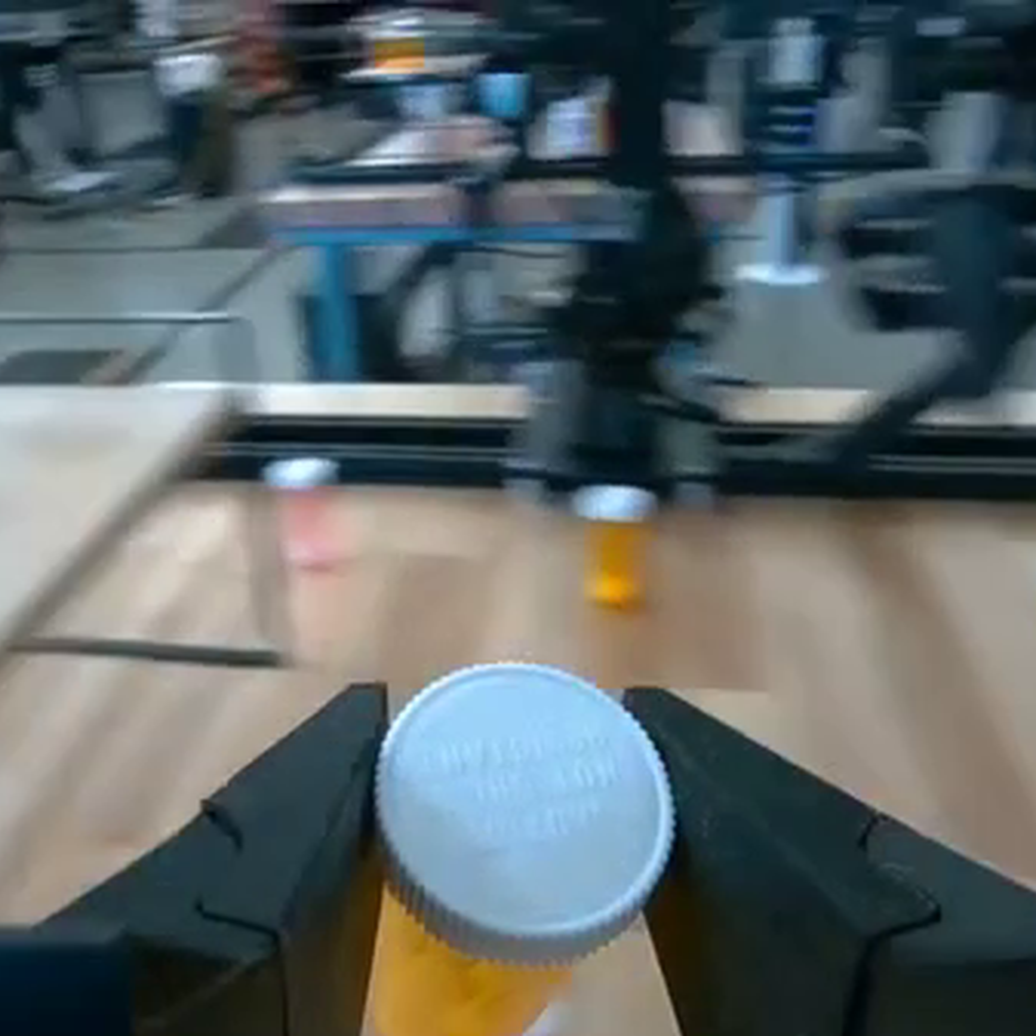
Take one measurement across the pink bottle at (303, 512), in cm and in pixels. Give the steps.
Real size: about 6.5 cm
Edge pixels: (298, 458), (309, 568)
Apparent size = sqrt((309 - 298)^2 + (568 - 458)^2) = 111 px
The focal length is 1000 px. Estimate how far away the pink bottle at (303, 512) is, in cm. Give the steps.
Depth = focal length * real size / apparent size = 1000 * 6.5 / 111 = 58.6 cm
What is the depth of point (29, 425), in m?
0.416
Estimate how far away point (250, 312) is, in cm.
349.0
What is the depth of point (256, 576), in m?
0.587
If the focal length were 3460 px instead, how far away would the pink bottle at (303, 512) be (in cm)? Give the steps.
Depth = focal length * real size / apparent size = 3460 * 6.5 / 111 = 202.6 cm
